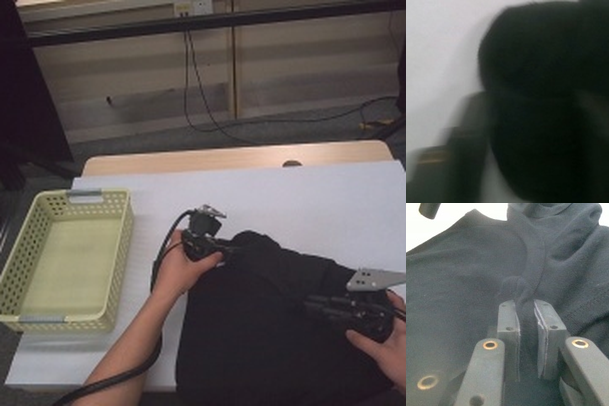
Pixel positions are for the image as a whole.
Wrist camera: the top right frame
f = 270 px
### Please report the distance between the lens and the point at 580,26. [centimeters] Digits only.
13.5

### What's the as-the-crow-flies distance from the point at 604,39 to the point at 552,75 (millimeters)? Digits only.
40

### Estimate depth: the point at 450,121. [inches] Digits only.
4.5

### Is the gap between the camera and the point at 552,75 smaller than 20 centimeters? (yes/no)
yes

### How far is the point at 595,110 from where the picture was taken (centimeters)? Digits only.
8.7

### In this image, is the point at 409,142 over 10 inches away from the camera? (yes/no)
no

